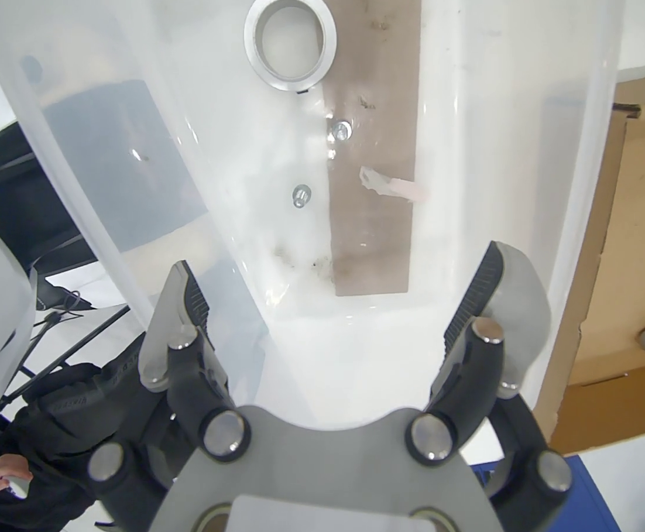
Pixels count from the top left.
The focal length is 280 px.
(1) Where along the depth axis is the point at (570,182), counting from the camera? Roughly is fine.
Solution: 10 centimetres
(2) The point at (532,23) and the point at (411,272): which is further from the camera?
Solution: the point at (411,272)
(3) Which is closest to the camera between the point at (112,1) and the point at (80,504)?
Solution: the point at (112,1)
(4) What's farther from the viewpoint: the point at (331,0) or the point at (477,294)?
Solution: the point at (331,0)
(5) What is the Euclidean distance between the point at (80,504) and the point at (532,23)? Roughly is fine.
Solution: 139 centimetres
